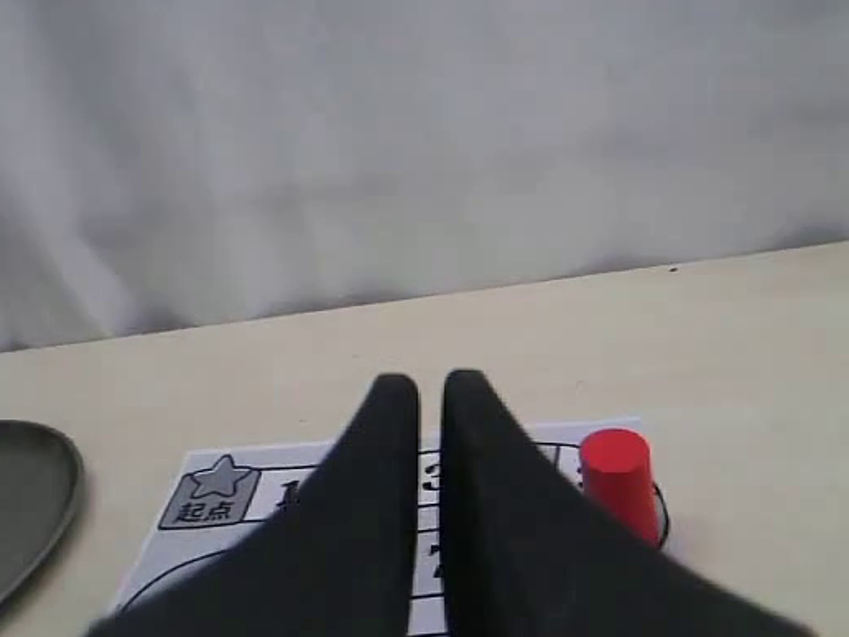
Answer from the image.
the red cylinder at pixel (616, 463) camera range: 384 mm
